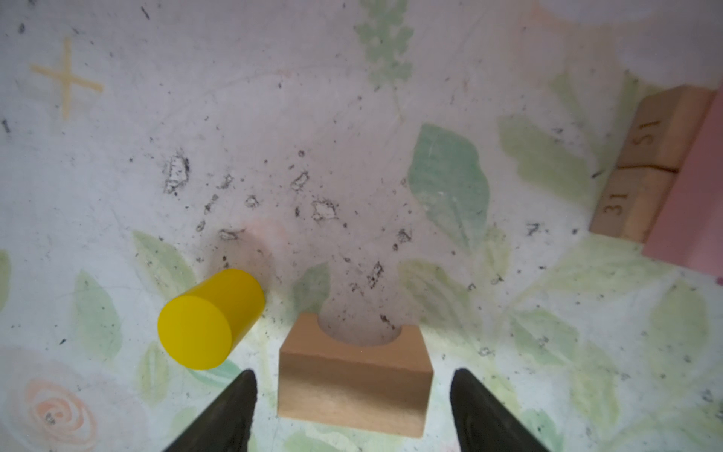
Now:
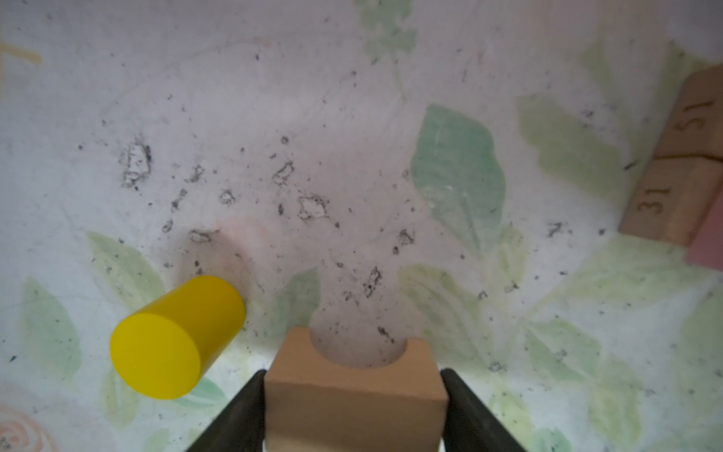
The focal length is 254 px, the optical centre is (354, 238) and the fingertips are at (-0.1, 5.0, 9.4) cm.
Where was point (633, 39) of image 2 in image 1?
[594, 69]
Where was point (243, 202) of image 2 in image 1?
[265, 206]
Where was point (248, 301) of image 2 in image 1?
[267, 291]
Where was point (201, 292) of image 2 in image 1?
[230, 281]
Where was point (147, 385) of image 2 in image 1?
[188, 357]
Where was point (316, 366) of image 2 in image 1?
[323, 343]
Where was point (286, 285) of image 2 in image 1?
[301, 277]
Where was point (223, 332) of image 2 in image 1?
[248, 315]
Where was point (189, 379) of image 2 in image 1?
[223, 351]
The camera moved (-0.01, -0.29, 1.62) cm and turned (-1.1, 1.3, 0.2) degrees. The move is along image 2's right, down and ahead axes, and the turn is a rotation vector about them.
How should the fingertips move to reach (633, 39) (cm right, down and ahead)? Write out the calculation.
In image 1: (594, 69)
Lens distortion: small
With the camera's turn undone = (594, 69) rotated by (1.1, -1.3, -0.2) degrees = (586, 65)
Shift in x = 586 − 633 = -47 px
Pixels from centre = 586 − 354 = 232 px
Depth = (focal length × move right − pixels from centre × move ahead) ÷ shift = (254 × (-0.01) − 232 × 1.62) ÷ (-47) = (-2.54 − 375.84) ÷ (-47) = -378.38 ÷ (-47) = 8.1 cm
Right of the camera ≈ 8.8 cm
Down from the camera ≈ -6.0 cm
From the fingertips = (right, down, depth) − fingertips = (8.8, -6.0, 8.1) − (-0.1, 5.0, 9.4) = (8.9, -11.0, -1.3) cm
Between the fingers? no
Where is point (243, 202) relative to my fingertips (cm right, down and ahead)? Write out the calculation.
In image 1: (265, 206)
Lens distortion: small
With the camera's turn undone = (265, 206) rotated by (1.1, -1.3, -0.2) degrees = (258, 201)
Shift in x = 258 − 243 = 15 px
Pixels from centre = 258 − 354 = -96 px
Depth = (focal length × move right − pixels from centre × move ahead) ÷ shift = (254 × (-0.01) − (-96) × 1.62) ÷ 15 = (-2.54 − (-155.52)) ÷ 15 = 152.98 ÷ 15 = 10.2 cm
Right of the camera = (x − centre x) × depth ÷ focal length = (243 − 354) × 10.2 ÷ 254 = -4.5 cm
Down from the camera = (y − centre y) × depth ÷ focal length = (202 − 238) × 10.2 ÷ 254 = -1.4 cm
From the fingertips = (right, down, depth) − fingertips = (-4.5, -1.4, 10.2) − (-0.1, 5.0, 9.4) = (-4.4, -6.4, 0.8) cm
Between the fingers? no
